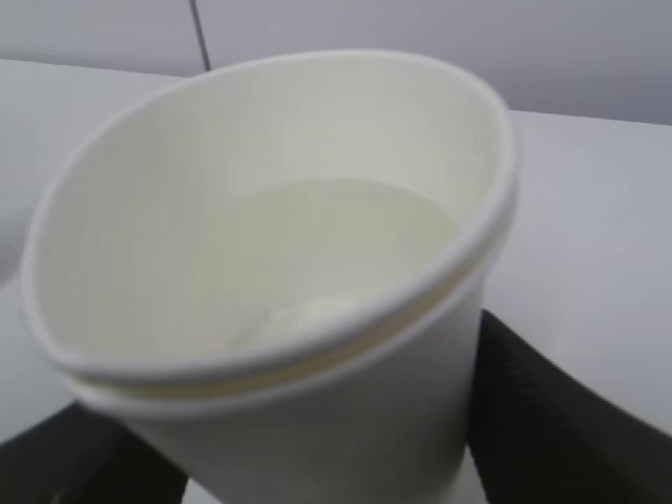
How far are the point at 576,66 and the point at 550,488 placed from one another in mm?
315

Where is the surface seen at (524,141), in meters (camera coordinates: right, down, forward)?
(0.108, -0.053, 0.299)

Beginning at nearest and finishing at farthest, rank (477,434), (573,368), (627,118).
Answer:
(477,434), (573,368), (627,118)

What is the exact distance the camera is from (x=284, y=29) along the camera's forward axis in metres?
0.406

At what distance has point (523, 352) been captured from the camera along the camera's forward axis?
0.294 feet

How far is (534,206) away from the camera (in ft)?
0.818

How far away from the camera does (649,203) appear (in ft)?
0.787

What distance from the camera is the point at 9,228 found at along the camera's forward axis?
29.8 cm

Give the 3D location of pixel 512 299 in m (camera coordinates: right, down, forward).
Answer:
(0.069, 0.026, 0.204)

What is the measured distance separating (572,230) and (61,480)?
0.725ft

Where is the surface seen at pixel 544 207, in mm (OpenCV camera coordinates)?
(99, -12, 248)

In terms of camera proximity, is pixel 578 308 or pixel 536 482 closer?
pixel 536 482

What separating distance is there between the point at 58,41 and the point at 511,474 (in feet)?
1.930

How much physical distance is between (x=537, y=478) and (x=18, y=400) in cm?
19.2

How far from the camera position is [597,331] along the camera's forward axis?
186mm

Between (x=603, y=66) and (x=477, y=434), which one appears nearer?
(x=477, y=434)

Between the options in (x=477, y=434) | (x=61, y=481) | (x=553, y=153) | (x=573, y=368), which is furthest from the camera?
(x=553, y=153)

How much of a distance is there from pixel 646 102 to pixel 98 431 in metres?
0.356

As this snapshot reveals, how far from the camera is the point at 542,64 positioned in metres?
0.339

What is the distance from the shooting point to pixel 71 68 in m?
0.535

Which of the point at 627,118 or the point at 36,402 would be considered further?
the point at 627,118

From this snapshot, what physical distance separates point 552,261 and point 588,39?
6.98 inches

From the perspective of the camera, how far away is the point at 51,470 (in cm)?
6.4
